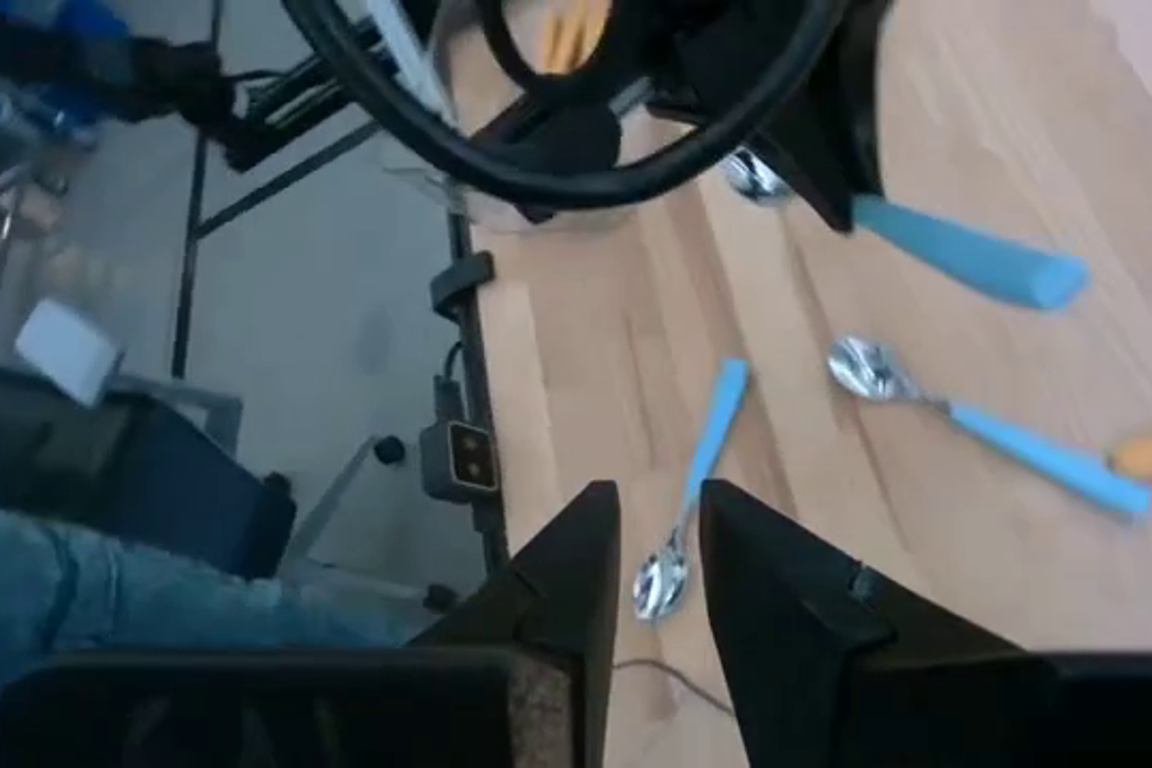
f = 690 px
Query: Give your best guess for how wide the light-blue plastic handle at x=1035, y=278 is.
Result: 0.014 m
Query: Farther one, the silver-bowled spoon at x=869, y=372 or the light-blue plastic handle at x=1035, y=278?
Result: The silver-bowled spoon
Query: How far would I have to move to get from the silver-bowled spoon at x=869, y=372 to the light-blue plastic handle at x=1035, y=278 in a straight line?
Result: 0.209 m
